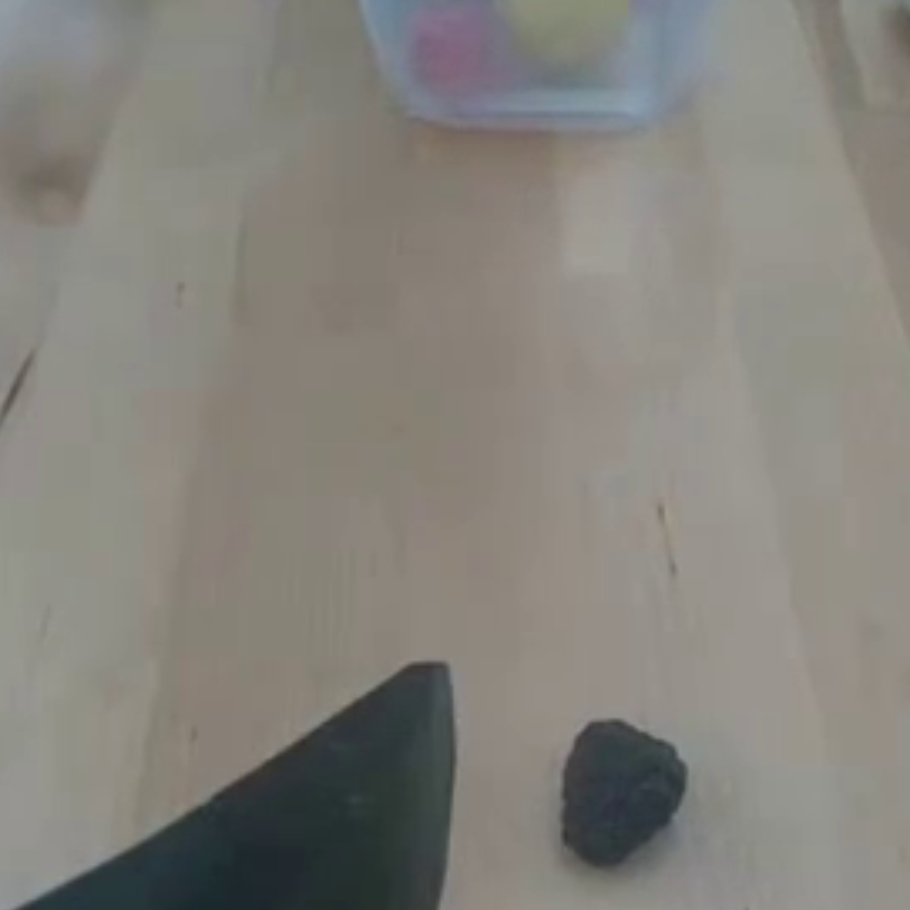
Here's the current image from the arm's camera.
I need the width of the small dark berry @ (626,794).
Around 22 mm across.

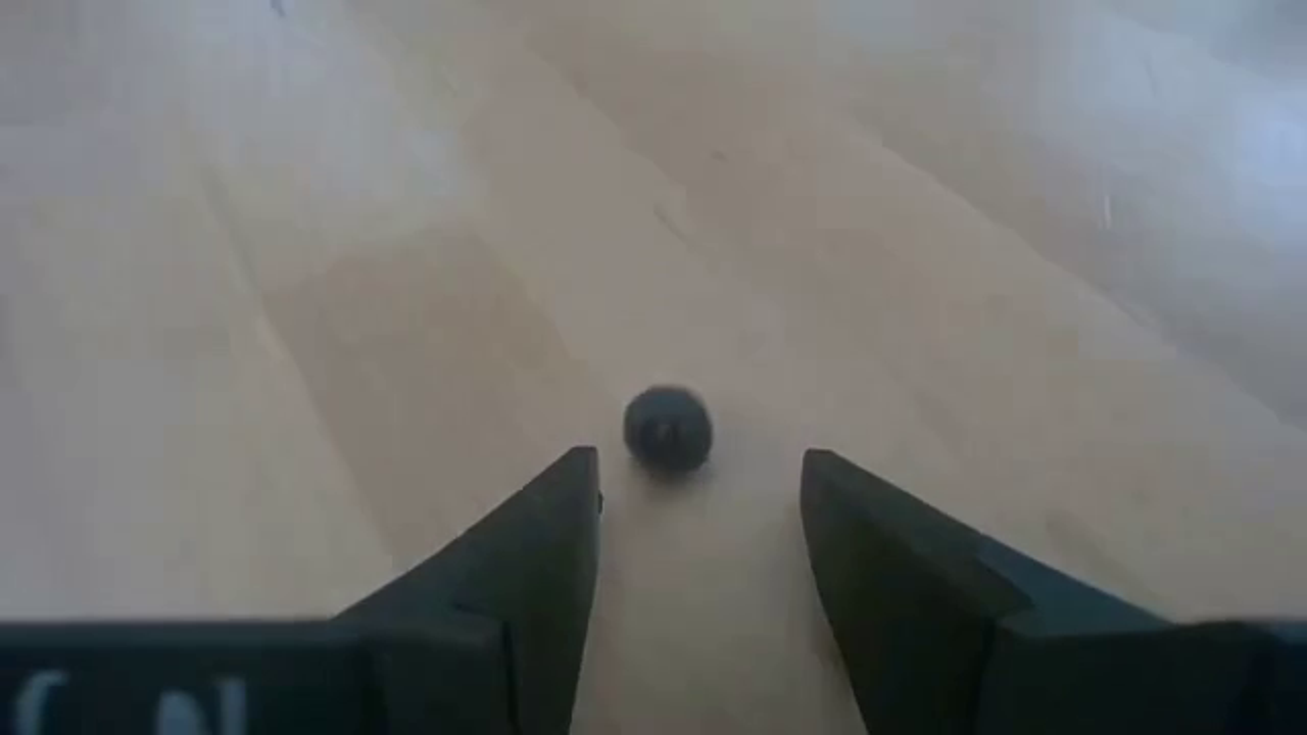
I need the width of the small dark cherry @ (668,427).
Around 15 mm across.

